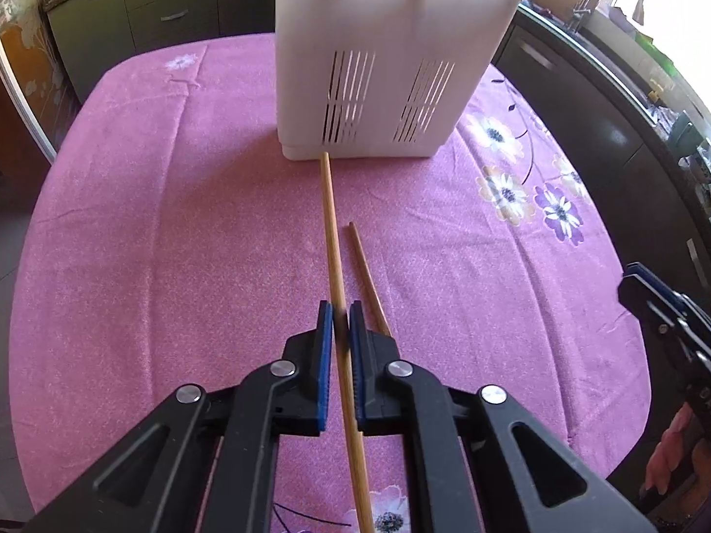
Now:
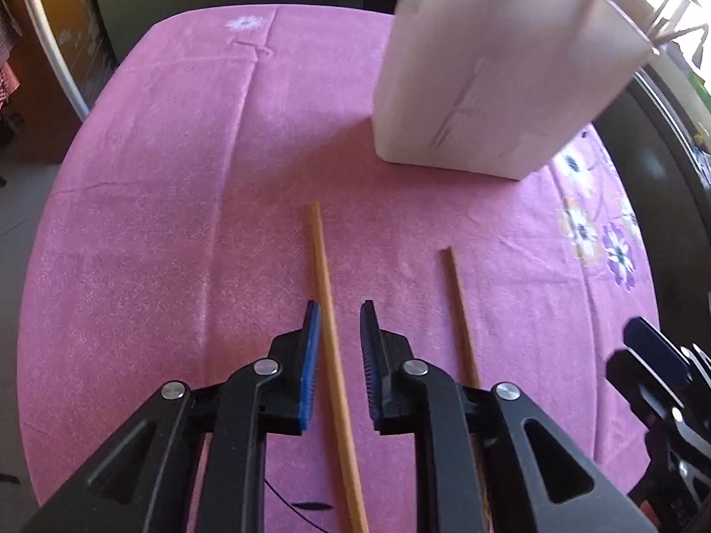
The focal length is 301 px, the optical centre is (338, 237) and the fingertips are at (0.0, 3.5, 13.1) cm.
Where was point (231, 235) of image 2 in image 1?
[166, 236]
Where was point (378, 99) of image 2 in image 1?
[278, 109]
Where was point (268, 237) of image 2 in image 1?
[193, 235]
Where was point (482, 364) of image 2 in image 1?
[395, 325]
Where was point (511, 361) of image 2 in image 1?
[431, 322]
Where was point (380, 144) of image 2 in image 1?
[284, 147]
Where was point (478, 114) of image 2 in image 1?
[359, 103]
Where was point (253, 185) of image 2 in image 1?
[182, 196]
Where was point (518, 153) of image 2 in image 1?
[414, 131]
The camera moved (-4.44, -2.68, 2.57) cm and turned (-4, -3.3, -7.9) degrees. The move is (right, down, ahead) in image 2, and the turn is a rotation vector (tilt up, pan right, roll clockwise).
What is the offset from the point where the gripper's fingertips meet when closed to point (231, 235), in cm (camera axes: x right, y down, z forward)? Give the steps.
Same point in image 1: (166, 236)
Lens distortion: noticeable, but triangulation still works here
With the camera's turn undone = (166, 236) rotated by (4, 3.3, 7.9) degrees = (191, 193)
Disparity in y = 193 − 235 = -42 px
Pixels from centre = 193 − 237 = -44 px
Depth = (focal length × move down − pixels from centre × move ahead) / disparity = (301 × (-2.68) − (-44) × 2.57) / (-42) = (-806.68 − (-113.08)) / (-42) = -693.6 / (-42) = 16.5 cm
Right of the camera ≈ -6.2 cm
Down from the camera ≈ -0.1 cm
Offset = (right, down, depth) − fingertips = (-6.2, -0.1, 16.5) − (0.0, 3.5, 13.1) = (-6.2, -3.6, 3.4) cm
Would the fingertips close on that exact spot? no
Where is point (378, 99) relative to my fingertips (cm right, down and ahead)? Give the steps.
Same point in image 1: (278, 109)
Lens distortion: too large to triangulate
Estimated depth ≈ 17.1 cm
Right of the camera ≈ 2.5 cm
Down from the camera ≈ -8.5 cm
Offset = (right, down, depth) − fingertips = (2.5, -8.5, 17.1) − (0.0, 3.5, 13.1) = (2.5, -12.0, 4.0) cm
Would the fingertips close on that exact spot? no
